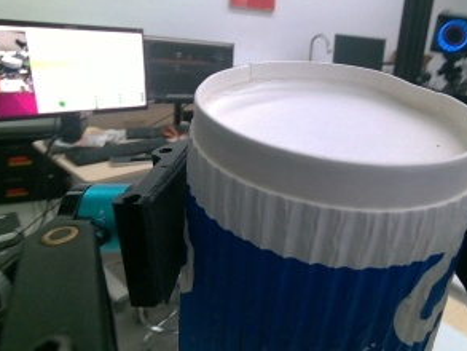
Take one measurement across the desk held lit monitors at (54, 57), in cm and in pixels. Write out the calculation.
Actual size ≈ 36.4 cm
Edge pixels: (50, 117), (57, 23)
Size in the image = √((57 − 50)² + (117 − 23)²) = 94 px
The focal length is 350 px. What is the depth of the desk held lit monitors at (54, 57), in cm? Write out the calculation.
Depth = focal length × actual size ÷ size in the image = 350 × 36.4 ÷ 94 = 135.5 cm
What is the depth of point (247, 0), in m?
3.092
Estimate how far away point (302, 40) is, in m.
3.585
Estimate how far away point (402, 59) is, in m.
1.292
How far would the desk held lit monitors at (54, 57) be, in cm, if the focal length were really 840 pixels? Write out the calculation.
Depth = focal length × actual size ÷ size in the image = 840 × 36.4 ÷ 94 = 325.3 cm
